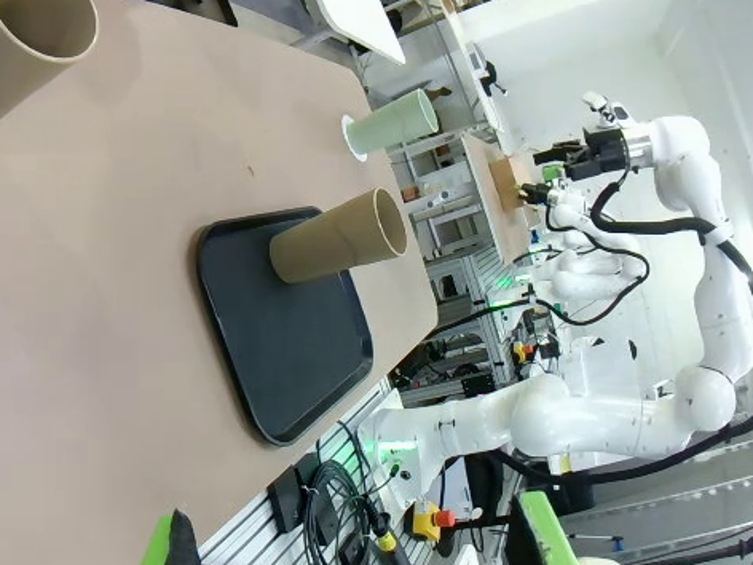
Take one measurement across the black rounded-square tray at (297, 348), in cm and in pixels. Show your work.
Physical size ~ 26.5 cm
Opposite edges: (251, 217), (323, 413)
Size in pixels = sqrt((323 - 251)**2 + (413 - 217)**2) = 209 px
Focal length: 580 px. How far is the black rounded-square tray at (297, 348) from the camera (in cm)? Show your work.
Depth = focal length * physical size / size in pixels = 580 * 26.5 / 209 = 73.5 cm
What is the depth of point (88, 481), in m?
0.431
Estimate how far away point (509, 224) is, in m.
2.605
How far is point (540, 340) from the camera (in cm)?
283.9
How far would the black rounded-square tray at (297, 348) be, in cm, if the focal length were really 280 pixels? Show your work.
Depth = focal length * physical size / size in pixels = 280 * 26.5 / 209 = 35.5 cm
